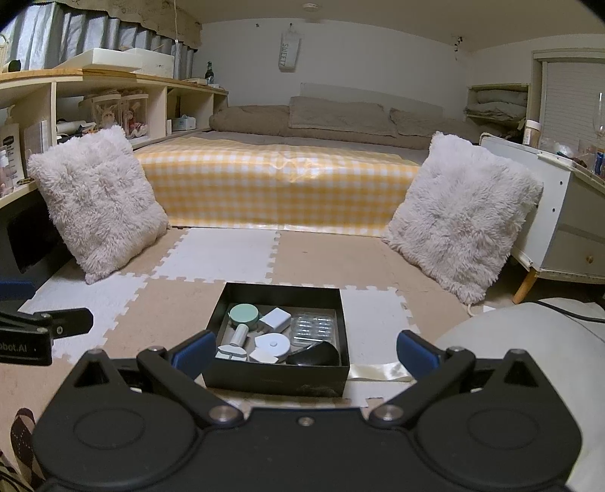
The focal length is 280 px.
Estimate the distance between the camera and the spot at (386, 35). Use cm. 159.7 centimetres
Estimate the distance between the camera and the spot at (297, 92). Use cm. 186.4 centimetres
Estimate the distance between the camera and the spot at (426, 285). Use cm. 63.2 centimetres
